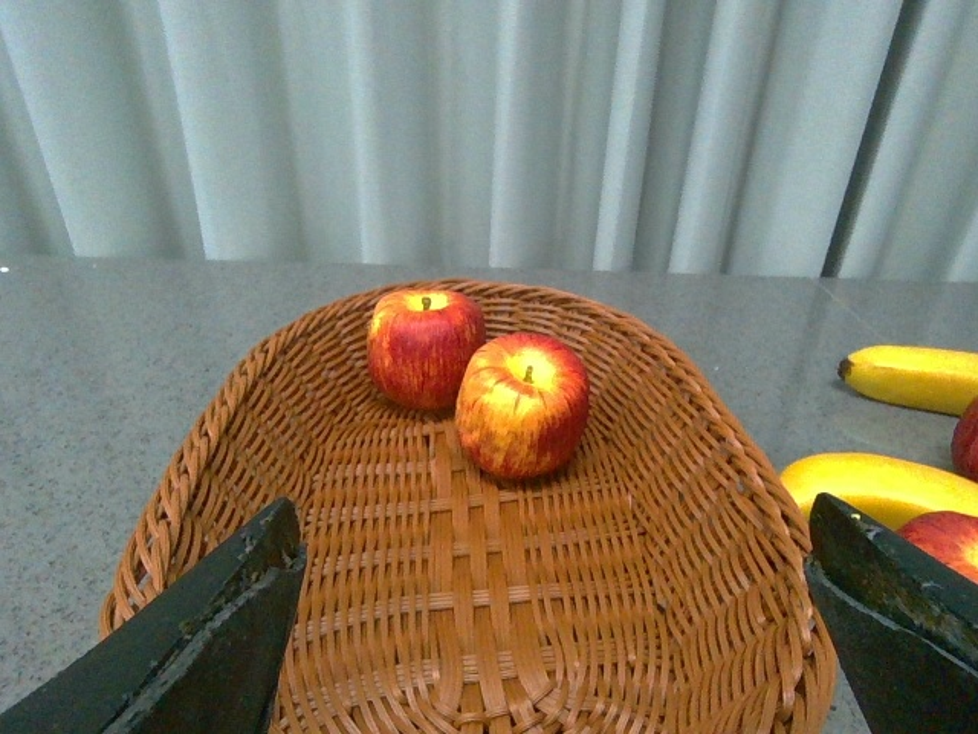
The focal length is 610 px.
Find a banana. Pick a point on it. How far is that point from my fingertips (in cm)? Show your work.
Where the fingertips would meet: at (550, 487), depth ≈ 10.2 cm
Banana: at (925, 378), depth ≈ 39.8 cm
Forward = object depth - fingertip depth = 39.8 - 10.2 = 29.6 cm
Right of the fingertips ≈ 27.7 cm
Down from the fingertips ≈ -1.7 cm
Total distance = √(forward² + right² + down²) = √(29.6² + 27.7² + (-1.7)²) = 40.6 cm
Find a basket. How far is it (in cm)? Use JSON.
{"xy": [622, 592], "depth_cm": 25.7}
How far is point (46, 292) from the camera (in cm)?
55.8
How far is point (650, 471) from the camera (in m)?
0.306
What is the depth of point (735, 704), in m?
0.188
